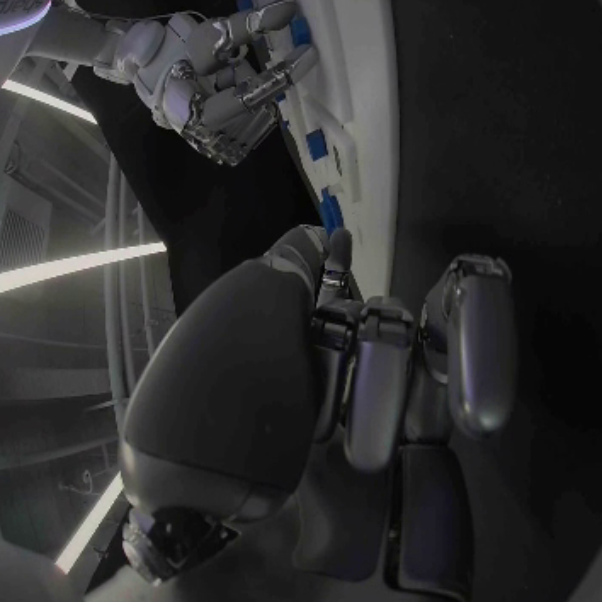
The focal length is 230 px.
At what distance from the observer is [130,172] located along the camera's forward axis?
121.6 cm

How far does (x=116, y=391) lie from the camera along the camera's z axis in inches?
70.41

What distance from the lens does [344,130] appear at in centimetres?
16.6

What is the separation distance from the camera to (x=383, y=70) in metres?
0.083

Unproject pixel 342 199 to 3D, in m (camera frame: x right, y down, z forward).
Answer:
(0.051, -0.096, 0.264)

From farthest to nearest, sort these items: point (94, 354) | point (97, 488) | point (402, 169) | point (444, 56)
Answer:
1. point (94, 354)
2. point (97, 488)
3. point (402, 169)
4. point (444, 56)

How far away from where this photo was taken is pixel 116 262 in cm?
203.5

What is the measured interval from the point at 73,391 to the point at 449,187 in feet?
8.927

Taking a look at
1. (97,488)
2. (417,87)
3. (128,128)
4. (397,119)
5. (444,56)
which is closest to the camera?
(444,56)

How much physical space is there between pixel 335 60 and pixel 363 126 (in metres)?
0.039

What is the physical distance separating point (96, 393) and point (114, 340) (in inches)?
20.65

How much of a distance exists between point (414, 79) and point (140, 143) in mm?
1663

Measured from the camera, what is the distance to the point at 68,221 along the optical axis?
1700 mm

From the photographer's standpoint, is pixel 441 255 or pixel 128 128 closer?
pixel 441 255

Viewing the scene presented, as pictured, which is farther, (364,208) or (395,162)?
(364,208)

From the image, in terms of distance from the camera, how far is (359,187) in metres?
0.187

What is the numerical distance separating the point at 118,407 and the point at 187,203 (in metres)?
1.831

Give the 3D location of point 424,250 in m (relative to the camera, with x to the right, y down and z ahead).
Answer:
(0.077, -0.024, 0.133)

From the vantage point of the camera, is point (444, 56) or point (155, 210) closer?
point (444, 56)

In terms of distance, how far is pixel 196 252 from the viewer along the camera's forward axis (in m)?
1.418

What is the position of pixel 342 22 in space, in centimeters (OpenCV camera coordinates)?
(2.8, -12.1, 8.9)

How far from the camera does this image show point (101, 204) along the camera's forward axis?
2.171 m

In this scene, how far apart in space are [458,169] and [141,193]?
70.56 inches
